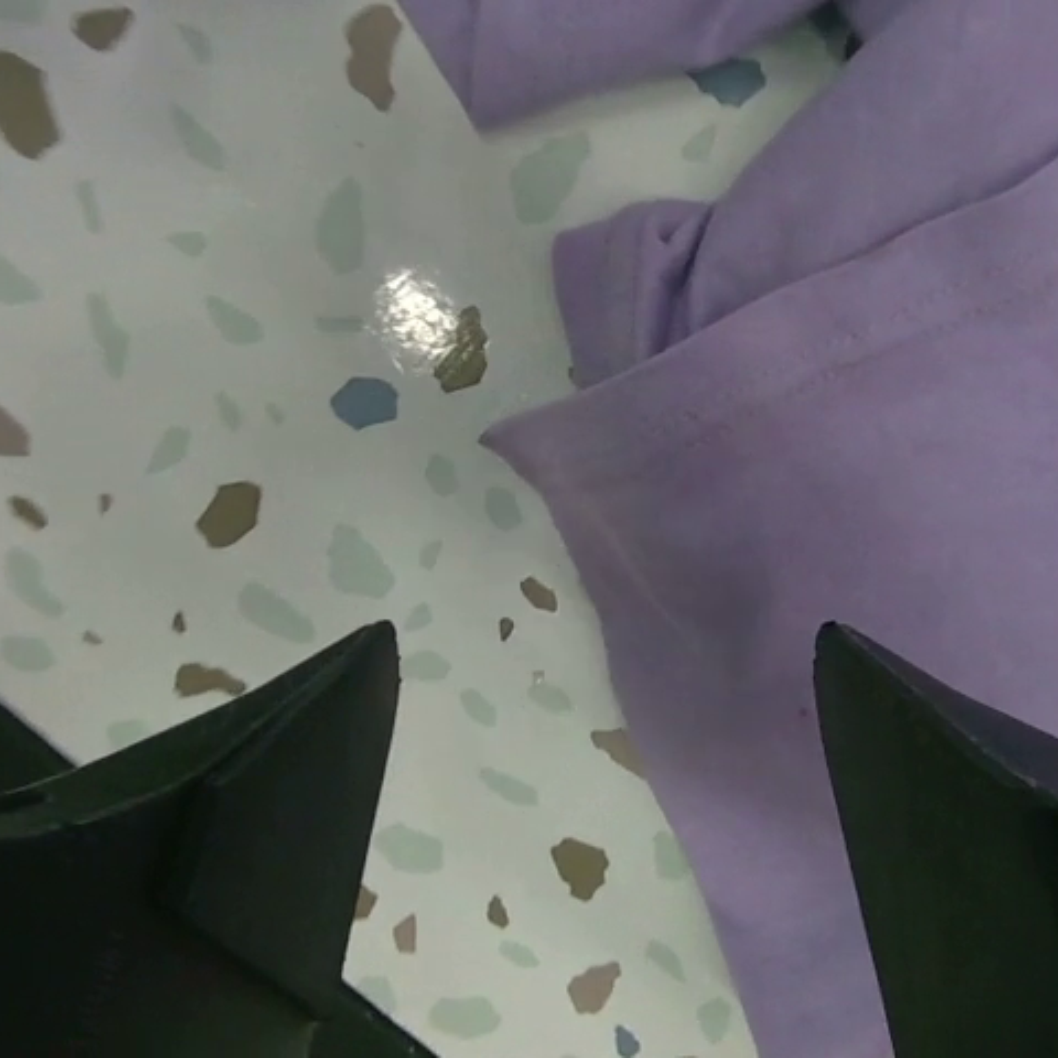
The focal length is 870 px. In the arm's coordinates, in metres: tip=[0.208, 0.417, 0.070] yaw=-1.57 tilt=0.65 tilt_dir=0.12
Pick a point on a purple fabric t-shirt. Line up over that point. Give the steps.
Purple fabric t-shirt: at (951, 391)
Spot straight below the gripper: (627, 566)
Gap right in the picture ≈ 0.068 m
Gap up in the picture ≈ 0.041 m
Picture right, in the arm's axes = (cos(yaw), sin(yaw)) = (cos(-1.57), sin(-1.57)) = (0.001, -1.000)
Picture up, in the arm's axes = (-sin(yaw), cos(yaw)) = (1.000, 0.001)
Move = gap right × picture right + gap up × picture up = 0.068 × (0.001, -1.000) + 0.041 × (1.000, 0.001) = (0.041, -0.068) m
Target = tip + move = (0.208, 0.417) + (0.041, -0.068) = (0.249, 0.349) m
Distance to move = √(0.041² + (-0.068)²) = 0.079 m
Lined up already (within 0.02 m)? 0.079 ≥ 0.02, so no
